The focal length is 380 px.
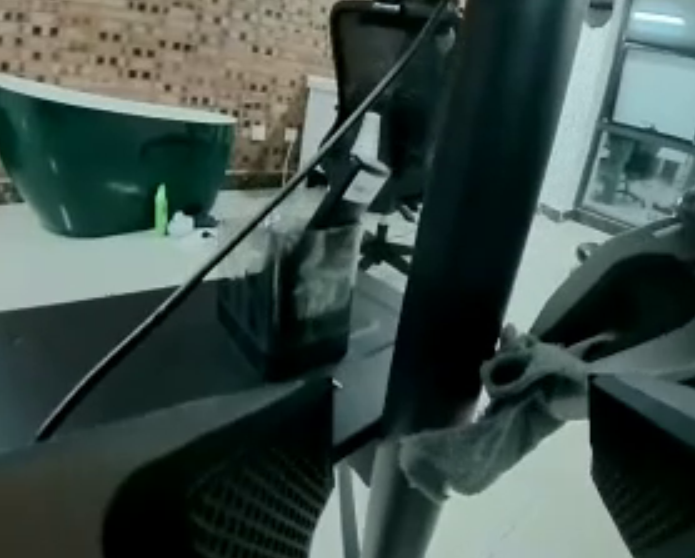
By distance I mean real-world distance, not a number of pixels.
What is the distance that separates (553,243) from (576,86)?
1.556 metres

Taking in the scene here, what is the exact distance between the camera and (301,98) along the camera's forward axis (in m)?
2.524

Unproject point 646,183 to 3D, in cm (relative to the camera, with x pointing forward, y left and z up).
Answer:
(259.0, -263.0, 77.4)

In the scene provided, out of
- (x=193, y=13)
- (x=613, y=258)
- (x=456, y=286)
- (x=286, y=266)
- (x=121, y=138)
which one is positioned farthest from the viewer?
(x=193, y=13)

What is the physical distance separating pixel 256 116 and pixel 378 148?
57.73 inches

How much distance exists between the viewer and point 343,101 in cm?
135.8

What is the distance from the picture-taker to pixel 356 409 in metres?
0.258

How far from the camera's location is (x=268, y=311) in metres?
0.267

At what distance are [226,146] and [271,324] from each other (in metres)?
1.945

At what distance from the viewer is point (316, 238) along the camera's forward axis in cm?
25.1

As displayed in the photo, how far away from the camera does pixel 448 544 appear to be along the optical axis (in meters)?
0.838

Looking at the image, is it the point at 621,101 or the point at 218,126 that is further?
the point at 621,101

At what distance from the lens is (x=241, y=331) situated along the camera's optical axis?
304 mm

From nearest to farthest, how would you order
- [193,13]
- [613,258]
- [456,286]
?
[456,286], [613,258], [193,13]

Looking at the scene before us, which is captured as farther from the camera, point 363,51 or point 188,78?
point 188,78

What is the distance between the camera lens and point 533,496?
928mm

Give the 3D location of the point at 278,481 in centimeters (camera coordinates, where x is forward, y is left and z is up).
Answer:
(8.2, 1.6, -4.3)

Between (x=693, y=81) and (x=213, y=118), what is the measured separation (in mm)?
3605

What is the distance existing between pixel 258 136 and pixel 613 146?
9.996 ft

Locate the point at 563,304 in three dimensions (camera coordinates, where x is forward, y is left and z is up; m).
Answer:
(0.162, -0.101, -0.015)

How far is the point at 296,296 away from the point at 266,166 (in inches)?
100.29

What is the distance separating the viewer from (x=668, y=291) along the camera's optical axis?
0.137 m

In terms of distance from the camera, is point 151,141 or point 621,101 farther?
point 621,101
